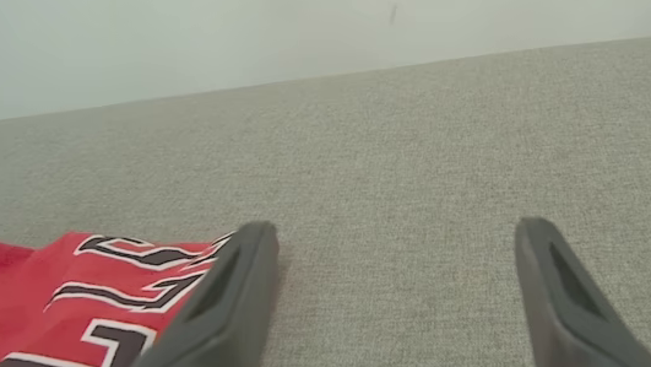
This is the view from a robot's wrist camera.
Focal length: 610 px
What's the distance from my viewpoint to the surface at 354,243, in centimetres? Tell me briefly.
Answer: In camera coordinates, the surface at 354,243 has a depth of 26.6 cm.
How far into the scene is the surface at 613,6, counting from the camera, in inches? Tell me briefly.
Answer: Seen from the camera, the surface at 613,6 lies at a depth of 22.1 in.
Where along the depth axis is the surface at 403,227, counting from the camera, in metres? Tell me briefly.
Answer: In this image, the depth of the surface at 403,227 is roughly 0.268 m.
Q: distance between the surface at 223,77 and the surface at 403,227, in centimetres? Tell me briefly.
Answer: From the surface at 223,77 to the surface at 403,227 it is 47.2 cm.
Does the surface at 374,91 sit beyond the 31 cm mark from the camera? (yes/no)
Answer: Yes
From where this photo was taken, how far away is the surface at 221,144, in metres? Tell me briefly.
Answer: The surface at 221,144 is at a depth of 0.392 m.
